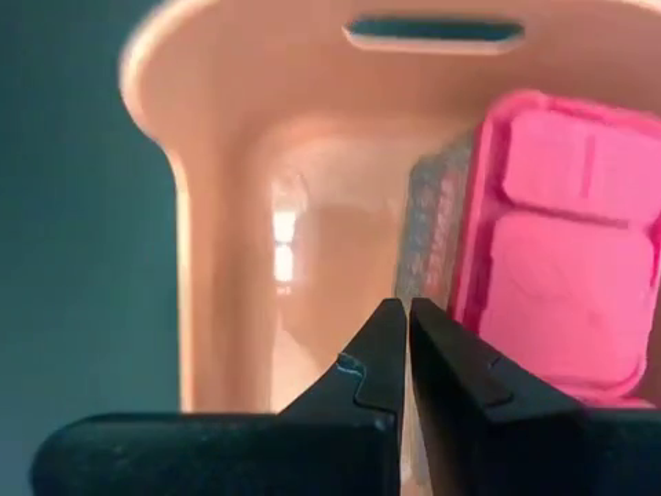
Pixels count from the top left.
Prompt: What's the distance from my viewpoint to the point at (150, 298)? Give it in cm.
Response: 17.3cm

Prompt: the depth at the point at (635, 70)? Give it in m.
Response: 0.108m

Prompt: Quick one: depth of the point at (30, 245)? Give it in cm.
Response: 17.1cm

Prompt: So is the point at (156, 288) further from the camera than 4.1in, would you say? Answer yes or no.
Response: yes

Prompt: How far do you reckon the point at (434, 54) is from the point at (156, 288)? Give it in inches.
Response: 5.0in

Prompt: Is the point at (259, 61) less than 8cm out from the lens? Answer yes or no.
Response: no

